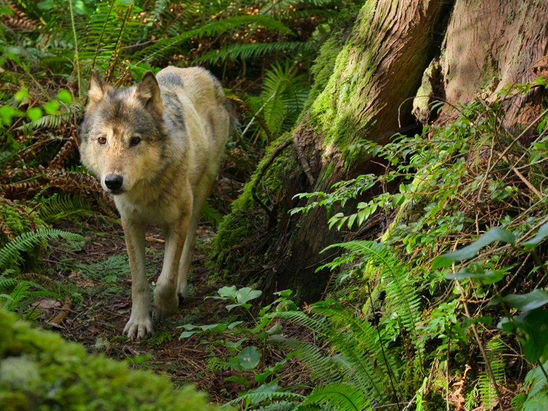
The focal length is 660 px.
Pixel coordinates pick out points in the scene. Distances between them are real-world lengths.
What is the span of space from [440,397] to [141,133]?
4231mm

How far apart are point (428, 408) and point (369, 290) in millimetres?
1096

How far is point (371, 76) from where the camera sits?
6.51 meters

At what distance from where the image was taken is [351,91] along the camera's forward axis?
677 cm

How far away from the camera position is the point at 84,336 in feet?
22.3

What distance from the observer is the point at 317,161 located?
7052 millimetres

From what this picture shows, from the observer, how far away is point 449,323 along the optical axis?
3.98 m

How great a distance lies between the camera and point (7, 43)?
34.2 feet

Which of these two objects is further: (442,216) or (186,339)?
(186,339)

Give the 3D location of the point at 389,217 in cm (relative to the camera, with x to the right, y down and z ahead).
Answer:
(103, 11, 594)

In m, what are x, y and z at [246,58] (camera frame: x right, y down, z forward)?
(-0.55, -2.96, 13.31)

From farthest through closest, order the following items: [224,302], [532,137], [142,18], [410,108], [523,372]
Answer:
1. [142,18]
2. [224,302]
3. [410,108]
4. [532,137]
5. [523,372]

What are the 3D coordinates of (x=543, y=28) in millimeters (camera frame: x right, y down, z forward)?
(2090, -1377, 5153)

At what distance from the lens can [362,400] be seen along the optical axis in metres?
4.08

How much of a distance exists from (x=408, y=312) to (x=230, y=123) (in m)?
6.49

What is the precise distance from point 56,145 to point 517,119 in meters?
7.29

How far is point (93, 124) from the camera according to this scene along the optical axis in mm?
7103

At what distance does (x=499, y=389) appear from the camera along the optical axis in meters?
3.94

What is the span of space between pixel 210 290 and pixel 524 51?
4.61 meters

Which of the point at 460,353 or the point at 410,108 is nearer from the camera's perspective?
the point at 460,353

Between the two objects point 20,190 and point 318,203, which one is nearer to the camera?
point 318,203

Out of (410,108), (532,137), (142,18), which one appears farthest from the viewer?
(142,18)

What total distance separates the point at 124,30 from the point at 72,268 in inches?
149
